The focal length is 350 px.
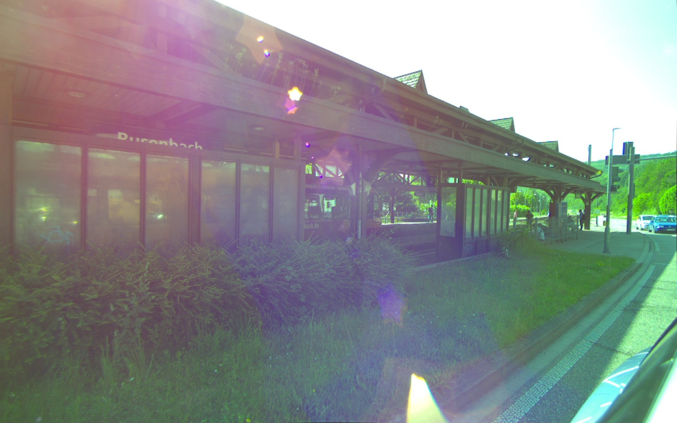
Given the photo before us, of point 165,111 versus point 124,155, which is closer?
point 124,155

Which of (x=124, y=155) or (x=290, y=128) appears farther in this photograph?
(x=290, y=128)

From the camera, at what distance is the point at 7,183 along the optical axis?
3438 millimetres

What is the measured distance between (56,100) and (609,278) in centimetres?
1006

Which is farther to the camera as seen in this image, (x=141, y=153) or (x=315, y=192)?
(x=315, y=192)

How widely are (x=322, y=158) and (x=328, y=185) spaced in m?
8.79

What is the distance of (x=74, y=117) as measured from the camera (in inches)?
233

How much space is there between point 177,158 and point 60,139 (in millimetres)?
1223

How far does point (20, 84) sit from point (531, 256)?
11561 mm

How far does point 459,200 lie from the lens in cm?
1048

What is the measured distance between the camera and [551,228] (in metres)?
16.5

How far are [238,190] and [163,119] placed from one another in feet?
6.10

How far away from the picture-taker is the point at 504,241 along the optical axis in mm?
10532

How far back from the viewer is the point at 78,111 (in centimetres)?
532

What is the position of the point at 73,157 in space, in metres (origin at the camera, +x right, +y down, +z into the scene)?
(-2.84, -0.52, 3.82)

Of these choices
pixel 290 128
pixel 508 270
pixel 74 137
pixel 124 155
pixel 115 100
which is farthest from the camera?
pixel 508 270

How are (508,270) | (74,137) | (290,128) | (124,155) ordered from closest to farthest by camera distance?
1. (74,137)
2. (124,155)
3. (290,128)
4. (508,270)

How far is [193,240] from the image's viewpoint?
4739mm

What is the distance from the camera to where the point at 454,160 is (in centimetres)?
1008

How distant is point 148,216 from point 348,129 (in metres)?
3.32

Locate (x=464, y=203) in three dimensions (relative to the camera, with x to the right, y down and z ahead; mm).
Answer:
(3886, -98, 10415)

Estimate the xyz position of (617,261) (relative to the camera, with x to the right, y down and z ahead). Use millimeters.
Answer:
(7705, 1400, 9514)

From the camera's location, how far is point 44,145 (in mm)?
3639
